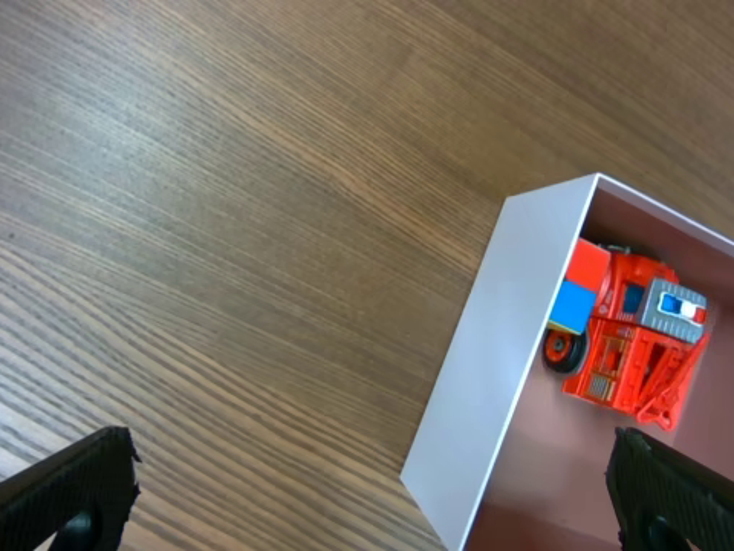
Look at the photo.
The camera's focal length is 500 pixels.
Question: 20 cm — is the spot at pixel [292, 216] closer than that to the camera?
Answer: no

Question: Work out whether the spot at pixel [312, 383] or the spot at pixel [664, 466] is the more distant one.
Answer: It's the spot at pixel [312, 383].

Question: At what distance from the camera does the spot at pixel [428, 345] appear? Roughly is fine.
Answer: 31 cm or so.

